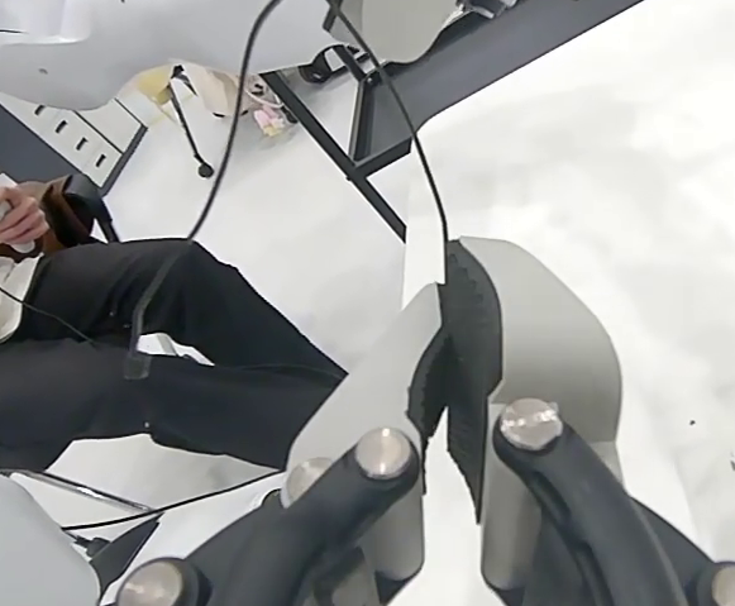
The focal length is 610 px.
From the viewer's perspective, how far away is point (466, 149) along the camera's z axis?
45.1 cm

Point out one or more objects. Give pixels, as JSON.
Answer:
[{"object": "loose length", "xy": [213, 184]}]

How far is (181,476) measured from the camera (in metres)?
1.23

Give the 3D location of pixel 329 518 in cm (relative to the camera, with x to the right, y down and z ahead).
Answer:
(-0.5, 2.6, 8.0)

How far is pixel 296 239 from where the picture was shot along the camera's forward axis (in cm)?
162.2

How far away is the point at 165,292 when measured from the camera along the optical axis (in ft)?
2.96

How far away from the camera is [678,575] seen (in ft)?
0.23

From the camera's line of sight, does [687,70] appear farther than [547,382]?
Yes

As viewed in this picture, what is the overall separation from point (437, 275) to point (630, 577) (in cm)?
32.8

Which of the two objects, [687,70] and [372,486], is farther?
[687,70]

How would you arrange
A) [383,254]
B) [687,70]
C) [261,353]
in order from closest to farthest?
[687,70], [261,353], [383,254]

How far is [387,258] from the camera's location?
134.7cm

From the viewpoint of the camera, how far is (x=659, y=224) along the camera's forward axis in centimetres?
31.2

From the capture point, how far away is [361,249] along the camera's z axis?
143.1cm

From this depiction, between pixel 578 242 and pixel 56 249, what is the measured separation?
2.939 ft

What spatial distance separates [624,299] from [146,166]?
2.58 metres

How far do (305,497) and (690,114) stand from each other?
1.152ft

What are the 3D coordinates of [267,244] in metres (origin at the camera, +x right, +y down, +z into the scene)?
(-0.270, -0.162, 1.693)
